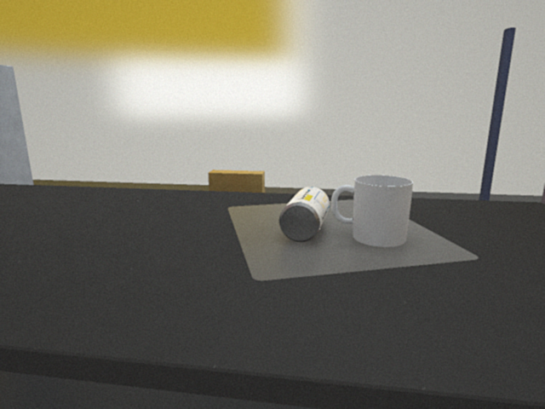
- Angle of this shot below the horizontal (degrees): 15
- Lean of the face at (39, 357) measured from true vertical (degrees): 0
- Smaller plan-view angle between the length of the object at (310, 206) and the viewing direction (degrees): 16
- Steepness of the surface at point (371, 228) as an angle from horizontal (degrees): 89
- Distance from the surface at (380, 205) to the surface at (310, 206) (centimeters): 10.4
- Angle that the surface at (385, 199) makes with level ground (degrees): 89
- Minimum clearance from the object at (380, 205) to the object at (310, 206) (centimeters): 1.1
